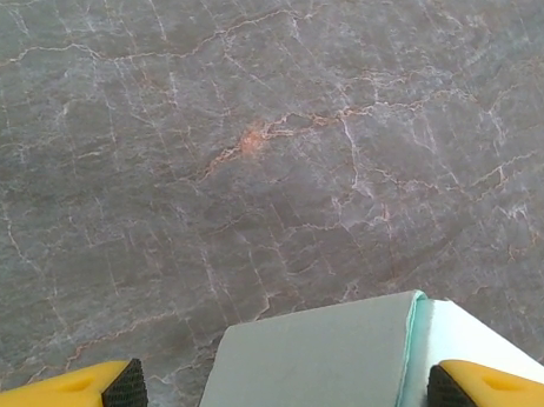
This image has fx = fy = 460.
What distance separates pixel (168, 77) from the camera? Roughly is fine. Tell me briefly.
Seen from the camera, pixel (168, 77) lies at a depth of 21 centimetres.
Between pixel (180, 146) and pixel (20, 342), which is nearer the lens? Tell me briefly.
Between pixel (20, 342) and pixel (180, 146), the one closer to the camera is pixel (20, 342).
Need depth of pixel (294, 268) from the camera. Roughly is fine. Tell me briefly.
The camera sees pixel (294, 268) at a depth of 21 centimetres.
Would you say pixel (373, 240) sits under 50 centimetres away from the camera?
Yes.
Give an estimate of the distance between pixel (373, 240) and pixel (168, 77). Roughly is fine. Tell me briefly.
Taking depth into account, pixel (373, 240) and pixel (168, 77) are 13 centimetres apart.
